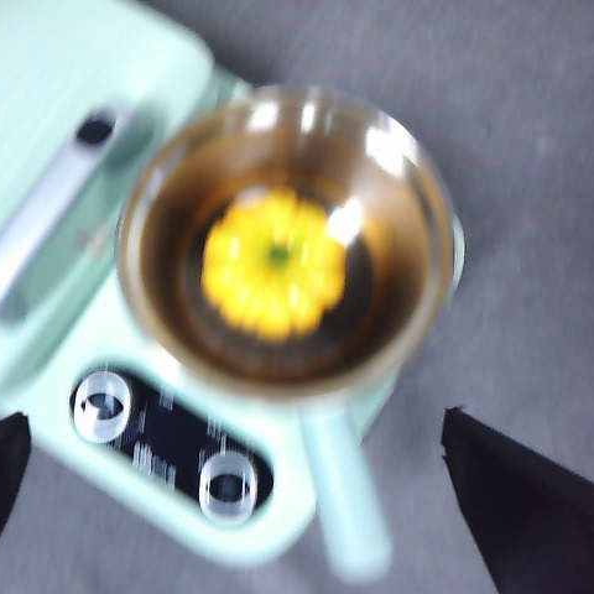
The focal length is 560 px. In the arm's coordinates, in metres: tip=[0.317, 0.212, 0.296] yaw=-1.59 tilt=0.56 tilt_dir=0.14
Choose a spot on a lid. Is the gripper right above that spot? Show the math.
Lid: pixel (0, 83)
Going straight down, the gripper lands at: (261, 414)
Offset right in the image ≈ -0.152 m
Offset up in the image ≈ 0.182 m
Image right, in the arm's axes = (cos(yaw), sin(yaw)) = (cos(-1.59), sin(-1.59)) = (-0.019, -1.000)
Image up, in the arm's axes = (-sin(yaw), cos(yaw)) = (1.000, -0.019)
Move = offset right * image right + offset up * image up = -0.152 * (-0.019, -1.000) + 0.182 * (1.000, -0.019) = (0.185, 0.149) m
New position = tip + move = (0.317, 0.212) + (0.185, 0.149) = (0.502, 0.361) m
Length of the move = sqrt(0.185^2 + 0.149^2) = 0.238 m
Lined up (within 0.02 m)? 0.238 >= 0.02, so no
